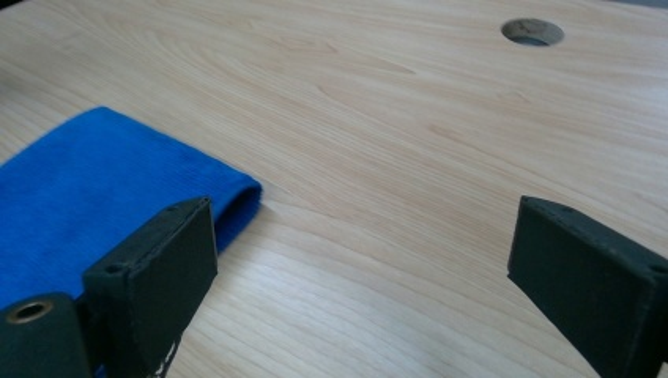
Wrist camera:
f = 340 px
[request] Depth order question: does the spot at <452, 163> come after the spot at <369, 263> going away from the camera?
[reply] yes
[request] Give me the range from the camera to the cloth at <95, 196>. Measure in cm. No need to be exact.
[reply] 19 centimetres
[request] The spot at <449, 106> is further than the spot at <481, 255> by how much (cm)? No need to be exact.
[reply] 7 centimetres
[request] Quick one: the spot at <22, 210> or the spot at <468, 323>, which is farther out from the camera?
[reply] the spot at <22, 210>
